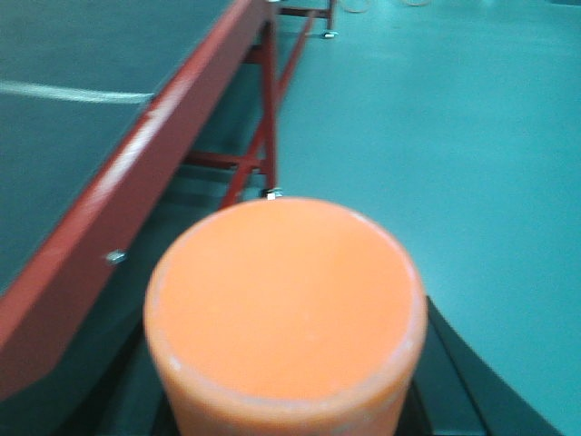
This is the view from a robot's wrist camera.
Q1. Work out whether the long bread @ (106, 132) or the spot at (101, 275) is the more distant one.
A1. not in frame

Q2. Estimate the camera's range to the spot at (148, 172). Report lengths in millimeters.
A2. 608 mm

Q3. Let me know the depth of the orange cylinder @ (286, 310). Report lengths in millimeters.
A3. 81 mm

